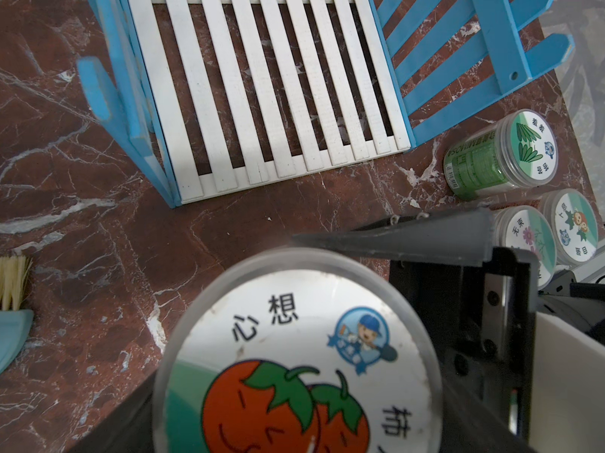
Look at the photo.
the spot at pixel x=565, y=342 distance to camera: 10 cm.
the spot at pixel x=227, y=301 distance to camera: 7 cm.
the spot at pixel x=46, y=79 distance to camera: 22 cm.
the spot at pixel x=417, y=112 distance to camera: 35 cm.
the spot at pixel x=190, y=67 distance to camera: 24 cm.
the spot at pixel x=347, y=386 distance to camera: 7 cm.
